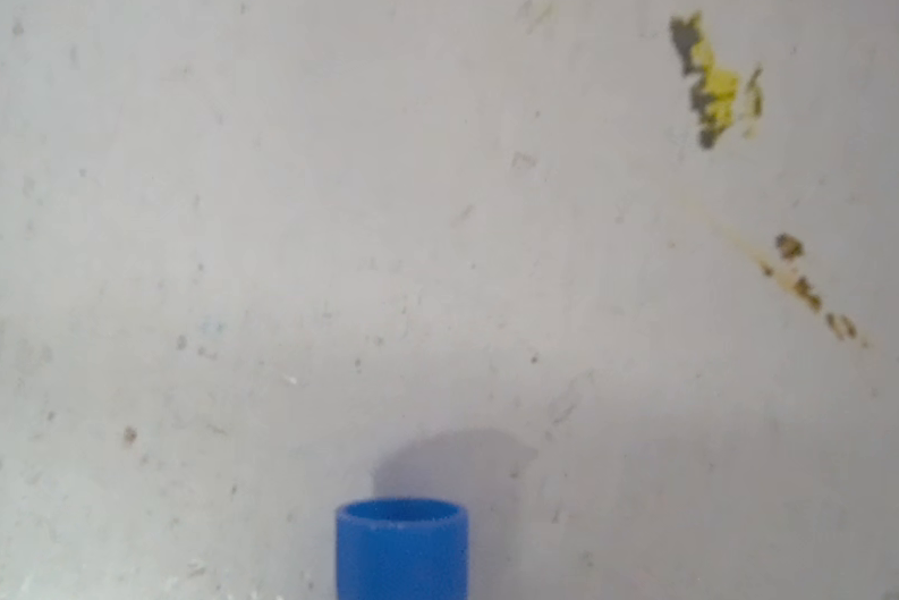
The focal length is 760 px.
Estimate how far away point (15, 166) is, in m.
0.098
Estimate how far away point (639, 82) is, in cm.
9.1
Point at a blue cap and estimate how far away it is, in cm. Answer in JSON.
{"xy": [399, 537], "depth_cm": 8.3}
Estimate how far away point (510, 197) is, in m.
0.093
